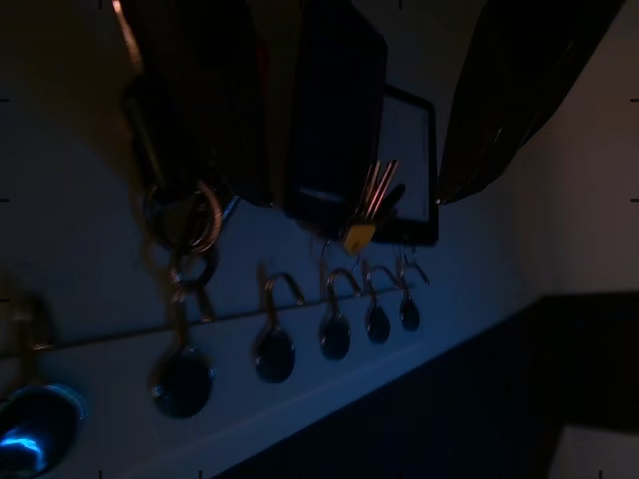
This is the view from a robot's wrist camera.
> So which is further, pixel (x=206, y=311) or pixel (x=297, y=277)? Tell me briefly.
Of pixel (x=206, y=311) and pixel (x=297, y=277), the more remote from the camera is pixel (x=297, y=277).
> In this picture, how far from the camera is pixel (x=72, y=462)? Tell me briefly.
The z-distance from the camera to pixel (x=72, y=462) is 10.2 cm.
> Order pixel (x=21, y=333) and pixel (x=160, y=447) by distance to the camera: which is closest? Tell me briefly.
In the comparison between pixel (x=21, y=333) and pixel (x=160, y=447), the closer to the camera is pixel (x=21, y=333).
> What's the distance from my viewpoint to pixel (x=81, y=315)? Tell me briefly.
Relative to the camera, pixel (x=81, y=315) sits at a depth of 10.9 cm.
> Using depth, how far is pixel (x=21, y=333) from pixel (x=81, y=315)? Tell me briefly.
Pixel (x=21, y=333) and pixel (x=81, y=315) are 1.4 cm apart.
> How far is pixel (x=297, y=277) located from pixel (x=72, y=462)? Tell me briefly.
As the crow flies, pixel (x=297, y=277) to pixel (x=72, y=462) is 10.4 cm.
